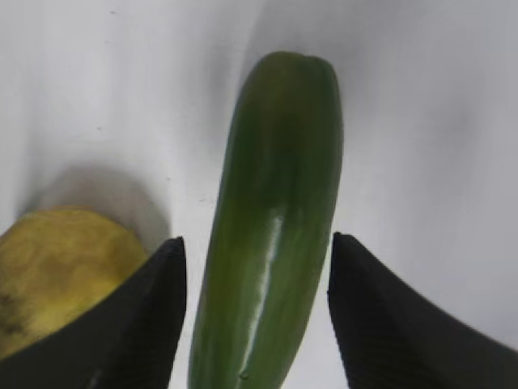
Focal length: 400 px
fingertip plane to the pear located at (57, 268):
1.5 centimetres
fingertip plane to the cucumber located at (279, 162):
2.8 centimetres
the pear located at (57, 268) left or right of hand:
left
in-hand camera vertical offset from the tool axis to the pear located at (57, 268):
down 1.1 centimetres
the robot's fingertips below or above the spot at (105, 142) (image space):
below
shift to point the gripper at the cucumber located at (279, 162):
right 0.8 centimetres and up 2.2 centimetres
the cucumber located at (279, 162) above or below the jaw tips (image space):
above
